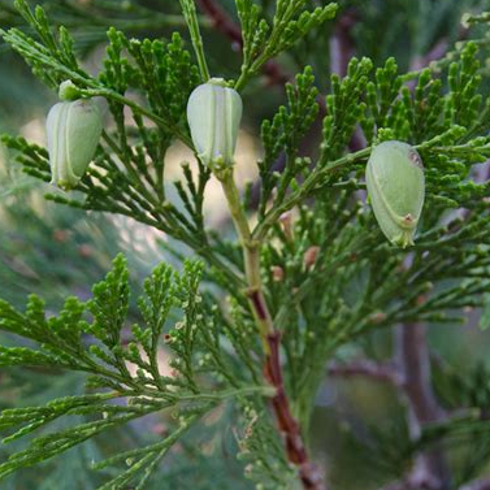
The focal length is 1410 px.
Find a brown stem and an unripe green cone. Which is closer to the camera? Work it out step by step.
Brown stem: pixel (272, 352), depth ≈ 28.7 cm
Unripe green cone: pixel (395, 190), depth ≈ 24.4 cm
Compare the depths: 24.4 < 28.7
Closer: unripe green cone
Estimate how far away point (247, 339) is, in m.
0.29
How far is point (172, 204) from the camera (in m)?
0.28
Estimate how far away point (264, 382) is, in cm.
29.6
